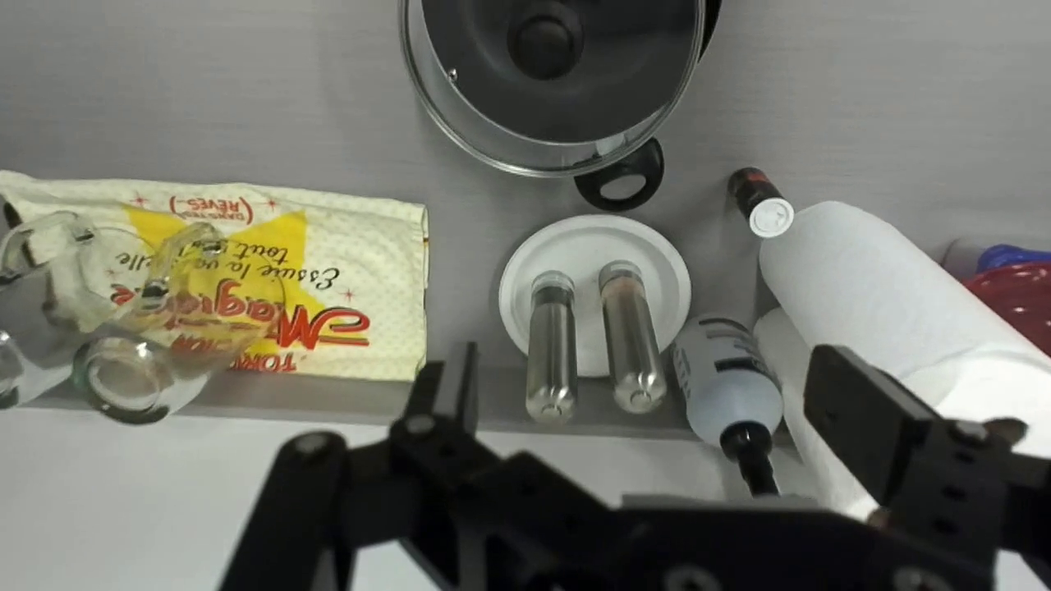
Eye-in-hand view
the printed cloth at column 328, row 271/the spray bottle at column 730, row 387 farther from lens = The printed cloth
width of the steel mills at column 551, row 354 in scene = 5.0 centimetres
